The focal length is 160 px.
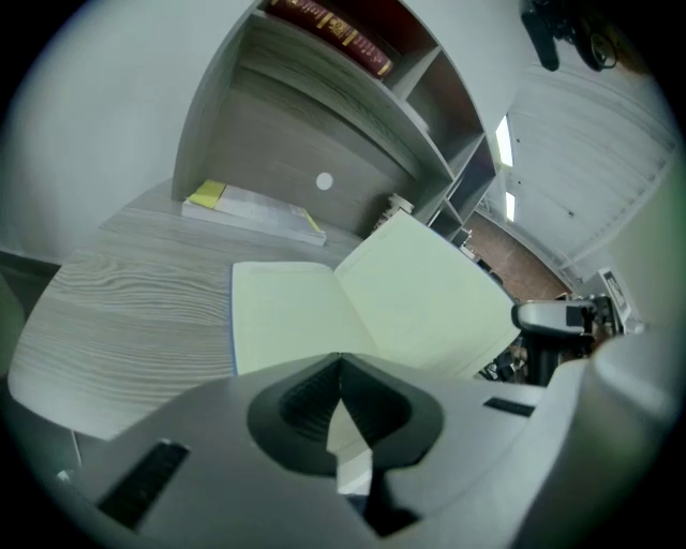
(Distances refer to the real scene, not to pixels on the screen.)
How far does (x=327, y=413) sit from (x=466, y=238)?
9.422 ft

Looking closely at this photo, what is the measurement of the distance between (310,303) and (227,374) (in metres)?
0.11

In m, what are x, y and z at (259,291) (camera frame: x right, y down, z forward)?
(-0.087, 0.019, 0.162)

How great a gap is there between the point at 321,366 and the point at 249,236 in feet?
0.73

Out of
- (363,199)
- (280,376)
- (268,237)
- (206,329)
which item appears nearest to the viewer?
(280,376)

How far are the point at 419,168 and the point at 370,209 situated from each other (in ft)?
0.73

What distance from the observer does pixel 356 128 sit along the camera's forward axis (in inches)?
13.07

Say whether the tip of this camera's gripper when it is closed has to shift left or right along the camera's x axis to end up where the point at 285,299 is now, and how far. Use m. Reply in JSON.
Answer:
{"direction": "left", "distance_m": 0.070}

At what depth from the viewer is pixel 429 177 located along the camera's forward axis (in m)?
0.47

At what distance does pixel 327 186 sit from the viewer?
42.4 cm

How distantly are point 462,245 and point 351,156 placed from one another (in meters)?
2.58

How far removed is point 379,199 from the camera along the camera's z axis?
0.52 m

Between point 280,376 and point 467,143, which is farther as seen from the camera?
point 467,143

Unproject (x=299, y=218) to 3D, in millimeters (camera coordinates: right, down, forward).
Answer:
(-97, -128, 357)

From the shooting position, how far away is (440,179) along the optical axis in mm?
436

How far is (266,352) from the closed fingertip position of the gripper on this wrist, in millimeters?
72

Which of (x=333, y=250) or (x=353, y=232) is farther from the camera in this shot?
(x=353, y=232)

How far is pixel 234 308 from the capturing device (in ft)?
0.43

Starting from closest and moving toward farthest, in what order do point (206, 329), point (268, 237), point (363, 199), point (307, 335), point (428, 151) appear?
point (206, 329)
point (307, 335)
point (268, 237)
point (428, 151)
point (363, 199)

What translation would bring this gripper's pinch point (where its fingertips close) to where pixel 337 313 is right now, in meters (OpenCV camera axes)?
(-0.013, -0.003, 0.090)

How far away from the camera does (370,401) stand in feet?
0.25

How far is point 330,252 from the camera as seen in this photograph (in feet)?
1.10

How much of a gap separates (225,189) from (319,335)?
0.35m

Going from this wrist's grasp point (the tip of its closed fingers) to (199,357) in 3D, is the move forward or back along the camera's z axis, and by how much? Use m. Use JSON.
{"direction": "back", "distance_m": 0.024}

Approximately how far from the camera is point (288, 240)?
0.28m

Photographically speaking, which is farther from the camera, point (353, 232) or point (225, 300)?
point (353, 232)

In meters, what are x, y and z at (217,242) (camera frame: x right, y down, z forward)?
(-0.163, -0.040, 0.180)
